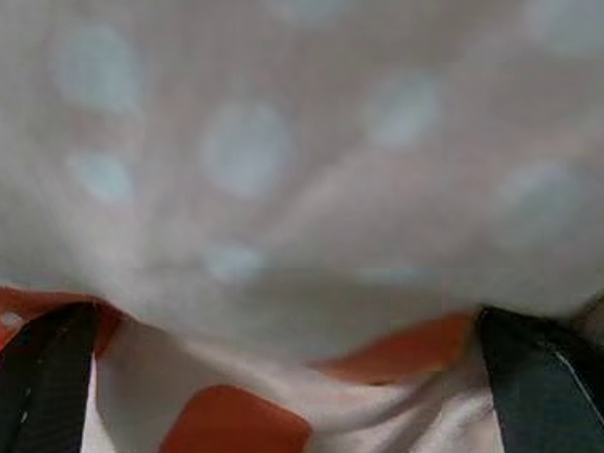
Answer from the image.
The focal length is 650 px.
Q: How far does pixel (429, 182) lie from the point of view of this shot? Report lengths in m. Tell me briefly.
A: I'd estimate 0.063 m.
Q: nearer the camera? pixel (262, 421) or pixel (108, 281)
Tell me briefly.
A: Pixel (108, 281) is in front.
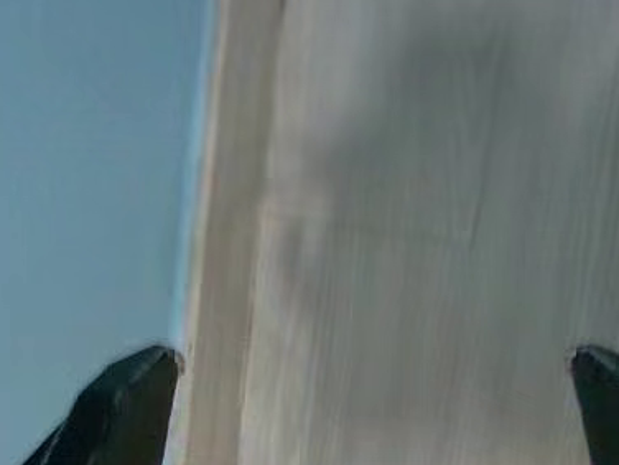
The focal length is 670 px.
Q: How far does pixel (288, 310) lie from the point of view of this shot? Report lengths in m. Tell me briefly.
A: I'd estimate 0.471 m.
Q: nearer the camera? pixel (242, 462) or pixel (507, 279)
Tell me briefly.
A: Pixel (507, 279) is in front.
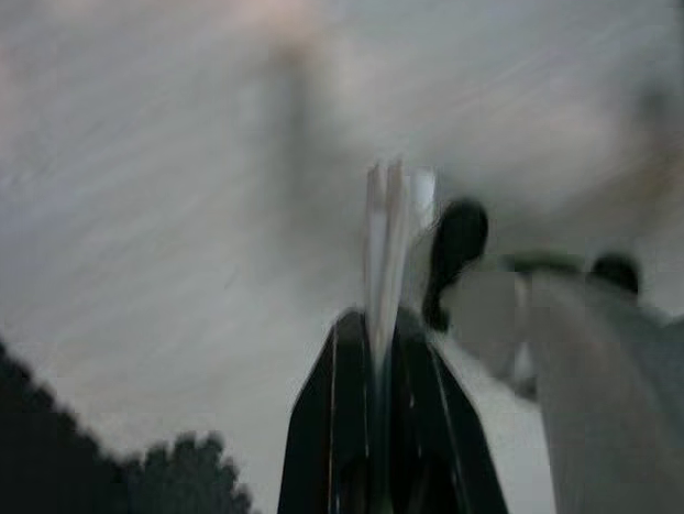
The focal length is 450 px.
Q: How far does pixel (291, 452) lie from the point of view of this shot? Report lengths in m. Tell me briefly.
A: I'd estimate 0.072 m.
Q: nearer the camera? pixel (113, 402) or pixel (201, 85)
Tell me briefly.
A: Pixel (201, 85) is in front.
